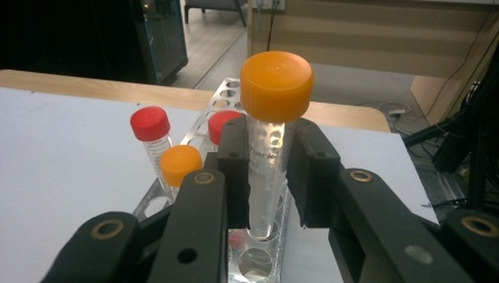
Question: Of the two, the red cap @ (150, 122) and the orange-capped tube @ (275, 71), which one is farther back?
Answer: the red cap

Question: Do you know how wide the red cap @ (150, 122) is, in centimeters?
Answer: 2.0 cm

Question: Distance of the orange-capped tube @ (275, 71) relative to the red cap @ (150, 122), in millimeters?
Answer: 101 mm

